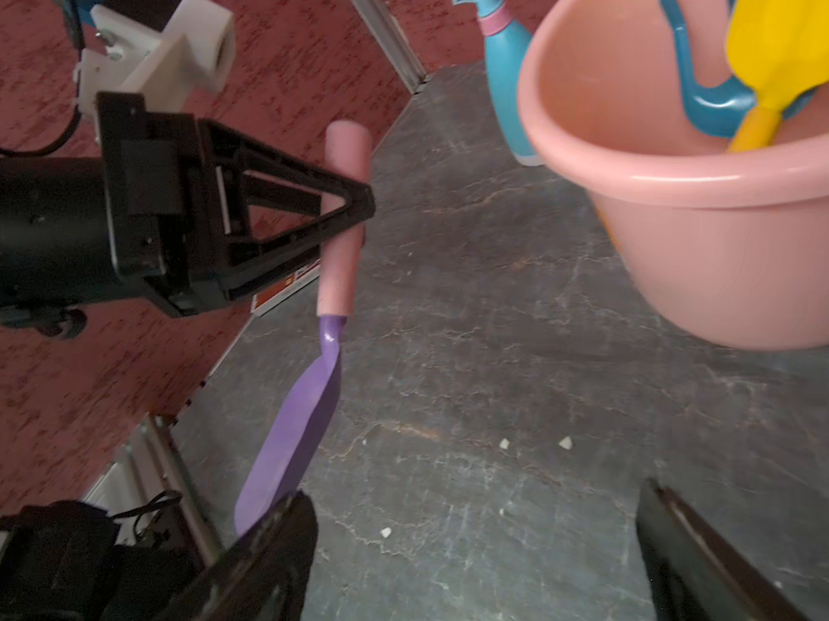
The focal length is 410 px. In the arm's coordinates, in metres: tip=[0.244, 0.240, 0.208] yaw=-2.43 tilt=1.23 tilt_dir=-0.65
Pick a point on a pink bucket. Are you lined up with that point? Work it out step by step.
Pink bucket: at (779, 245)
Where the gripper would land if it went straight down: (650, 600)
Offset right in the picture ≈ 0.099 m
Offset up in the picture ≈ 0.090 m
Picture right, in the arm's axes = (cos(yaw), sin(yaw)) = (cos(-2.43), sin(-2.43)) = (-0.757, -0.653)
Picture up, in the arm's axes = (-sin(yaw), cos(yaw)) = (0.653, -0.757)
Move = offset right × picture right + offset up × picture up = 0.099 × (-0.757, -0.653) + 0.090 × (0.653, -0.757) = (-0.016, -0.133) m
Target = tip + move = (0.244, 0.240) + (-0.016, -0.133) = (0.228, 0.107) m
Length of the move = √((-0.016)² + (-0.133)²) = 0.134 m
Lined up (within 0.02 m)? 0.134 ≥ 0.02, so no
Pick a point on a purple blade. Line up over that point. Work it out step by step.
Purple blade: at (311, 401)
Where the gripper would land if it went straight down: (650, 600)
Offset right in the picture ≈ -0.103 m
Offset up in the picture ≈ 0.060 m
Picture right, in the arm's axes = (cos(yaw), sin(yaw)) = (cos(-2.43), sin(-2.43)) = (-0.757, -0.653)
Picture up, in the arm's axes = (-sin(yaw), cos(yaw)) = (0.653, -0.757)
Move = offset right × picture right + offset up × picture up = -0.103 × (-0.757, -0.653) + 0.060 × (0.653, -0.757) = (0.117, 0.022) m
Target = tip + move = (0.244, 0.240) + (0.117, 0.022) = (0.361, 0.262) m
Length of the move = √(0.117² + 0.022²) = 0.119 m
Lined up to begin with (within 0.02 m)? 0.119 ≥ 0.02, so no
